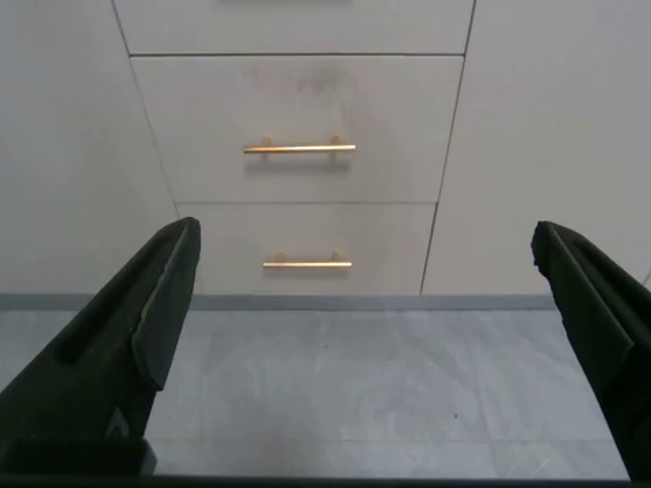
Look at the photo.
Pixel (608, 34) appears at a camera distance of 20 inches.
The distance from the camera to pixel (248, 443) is 29 inches.
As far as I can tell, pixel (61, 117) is 24 inches from the camera.
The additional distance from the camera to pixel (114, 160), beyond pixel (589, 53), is 5 inches.
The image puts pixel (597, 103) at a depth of 23 inches.
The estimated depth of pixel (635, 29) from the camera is 20 inches.
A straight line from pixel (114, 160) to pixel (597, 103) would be 27 inches long.
